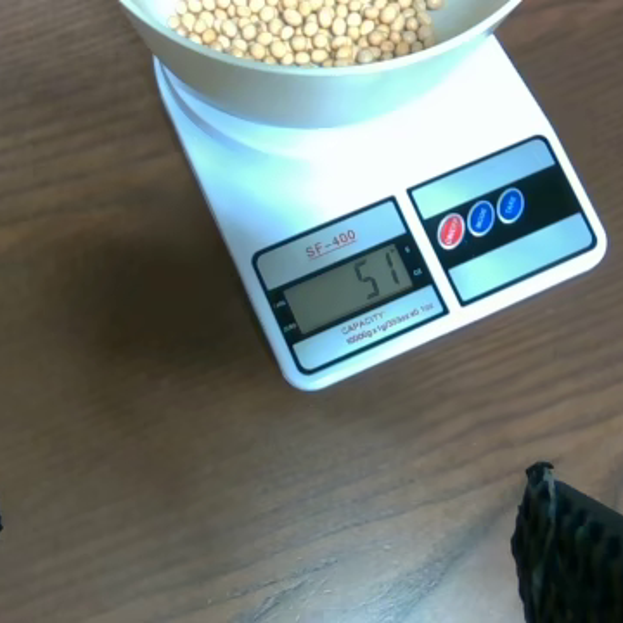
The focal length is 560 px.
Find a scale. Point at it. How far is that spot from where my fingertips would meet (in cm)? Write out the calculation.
Where the fingertips would meet: pixel (252, 511), depth ≈ 9.5 cm
Scale: pixel (405, 218), depth ≈ 23.8 cm
Forward = object depth − fingertip depth = 23.8 − 9.5 = 14.3 cm
Right of the fingertips ≈ 6.4 cm
Down from the fingertips ≈ -7.3 cm
Distance = √(forward² + right² + down²) = √(14.3² + 6.4² + (-7.3)²) = 17.3 cm
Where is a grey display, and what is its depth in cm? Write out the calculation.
Position in the image: (371, 277)
Opposite edges: (292, 314), (402, 263)
Span in pixels = √((402 − 292)² + (314 − 263)²) = 121 px
Physical span ≈ 5.1 cm
Depth = focal length × physical span ÷ span in pixels = 560 × 5.1 ÷ 121 = 23.6 cm
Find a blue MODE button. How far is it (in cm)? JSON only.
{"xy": [509, 206], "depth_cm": 23.9}
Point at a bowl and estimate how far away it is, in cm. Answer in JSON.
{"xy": [272, 94], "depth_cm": 17.7}
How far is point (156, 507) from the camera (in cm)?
23.3
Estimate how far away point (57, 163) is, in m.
0.271
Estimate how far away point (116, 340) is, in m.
0.250
